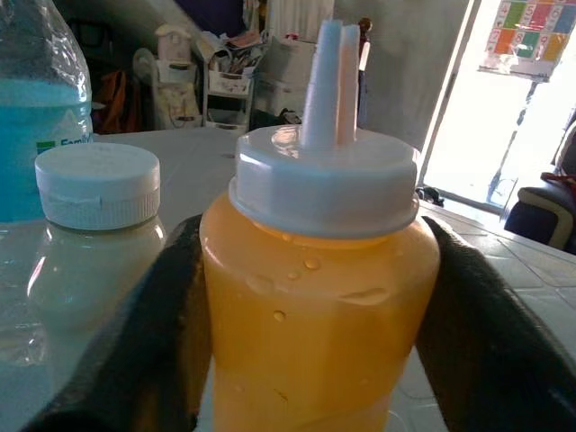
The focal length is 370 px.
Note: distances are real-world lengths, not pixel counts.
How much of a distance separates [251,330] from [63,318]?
93mm

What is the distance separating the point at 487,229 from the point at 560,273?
10.8 centimetres

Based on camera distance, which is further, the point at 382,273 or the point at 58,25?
the point at 58,25

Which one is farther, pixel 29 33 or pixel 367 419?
pixel 29 33

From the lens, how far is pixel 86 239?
0.409ft

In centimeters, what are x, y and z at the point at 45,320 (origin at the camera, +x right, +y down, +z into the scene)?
(-8.3, 3.8, 12.5)

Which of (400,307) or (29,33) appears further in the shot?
(29,33)

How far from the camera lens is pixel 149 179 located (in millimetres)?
131

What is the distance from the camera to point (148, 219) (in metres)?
0.14

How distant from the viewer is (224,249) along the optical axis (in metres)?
0.07

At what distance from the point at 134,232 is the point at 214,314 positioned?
77mm

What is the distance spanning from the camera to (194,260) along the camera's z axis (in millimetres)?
66

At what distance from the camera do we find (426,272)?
6.5cm

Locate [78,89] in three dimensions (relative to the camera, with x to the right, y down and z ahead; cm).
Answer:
(-10.0, -5.9, 17.4)

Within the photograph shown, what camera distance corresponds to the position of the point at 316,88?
6.1 centimetres

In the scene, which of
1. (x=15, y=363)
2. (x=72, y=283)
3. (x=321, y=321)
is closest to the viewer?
(x=321, y=321)

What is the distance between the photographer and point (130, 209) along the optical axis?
12.7 cm

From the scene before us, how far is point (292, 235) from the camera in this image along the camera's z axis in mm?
61

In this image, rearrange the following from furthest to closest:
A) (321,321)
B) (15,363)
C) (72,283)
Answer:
(15,363) → (72,283) → (321,321)

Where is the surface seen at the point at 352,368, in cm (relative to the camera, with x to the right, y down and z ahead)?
(1.2, 2.9, 6.7)

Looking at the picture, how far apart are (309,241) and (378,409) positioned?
43mm

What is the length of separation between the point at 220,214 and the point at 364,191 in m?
0.03

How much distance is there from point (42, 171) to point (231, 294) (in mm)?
92
